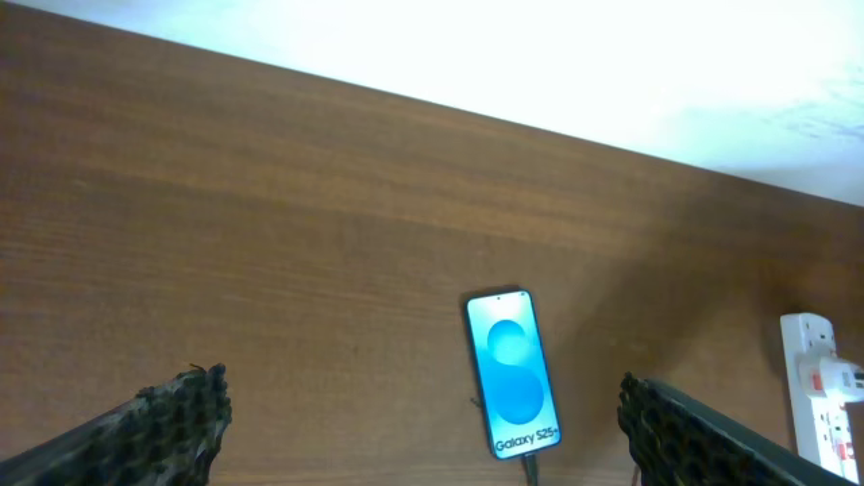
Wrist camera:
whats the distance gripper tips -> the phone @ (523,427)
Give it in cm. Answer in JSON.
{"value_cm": 38.0}
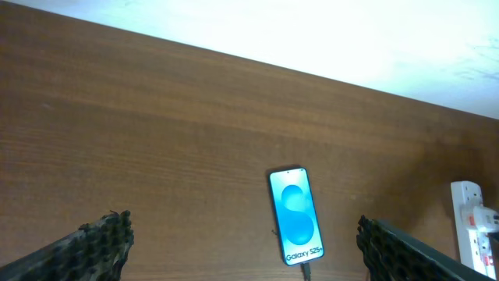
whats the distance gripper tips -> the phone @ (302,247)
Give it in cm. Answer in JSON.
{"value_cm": 38.0}
